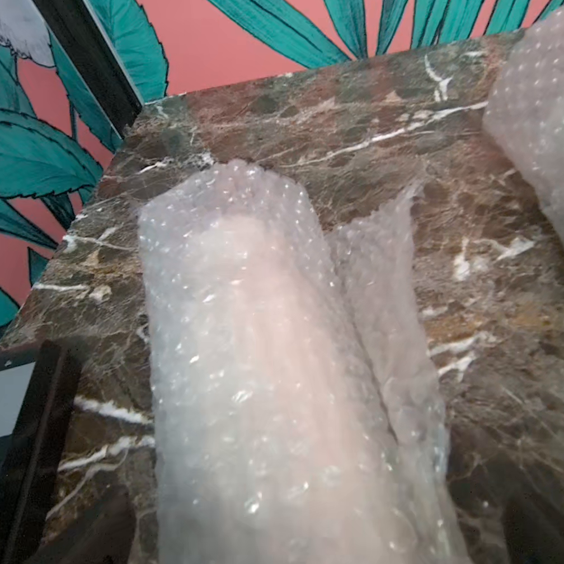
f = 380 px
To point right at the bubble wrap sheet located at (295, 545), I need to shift 0.2 inches to the left and 0.0 inches down.
